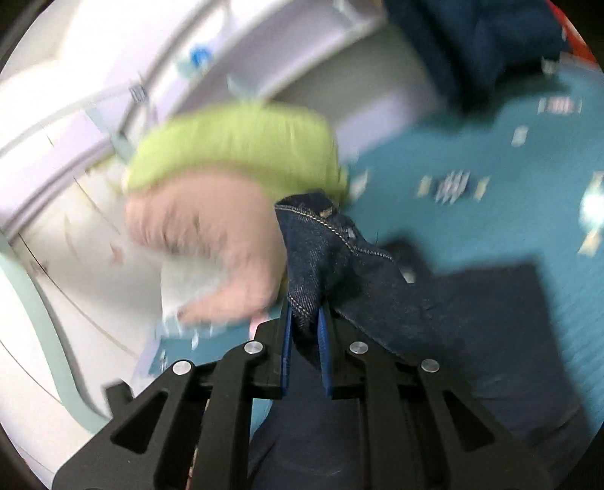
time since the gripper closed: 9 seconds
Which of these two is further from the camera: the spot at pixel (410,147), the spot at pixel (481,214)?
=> the spot at pixel (410,147)
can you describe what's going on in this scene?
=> a black gripper is pinching a piece of dark denim clothing and lifting part of it off a patterned bed cover. behind it there's a bright green soft item and a pinkish-beige one, with pale shelving along the edge. more dark fabric is bunched up at the top right.
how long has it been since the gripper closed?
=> it's been 9 seconds since the gripper closed.
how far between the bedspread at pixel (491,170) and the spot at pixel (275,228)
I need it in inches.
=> 21.4 inches
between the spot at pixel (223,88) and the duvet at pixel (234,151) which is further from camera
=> the spot at pixel (223,88)
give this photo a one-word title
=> laundry
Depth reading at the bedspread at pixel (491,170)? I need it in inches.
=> 15.3 inches
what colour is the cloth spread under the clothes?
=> teal blue
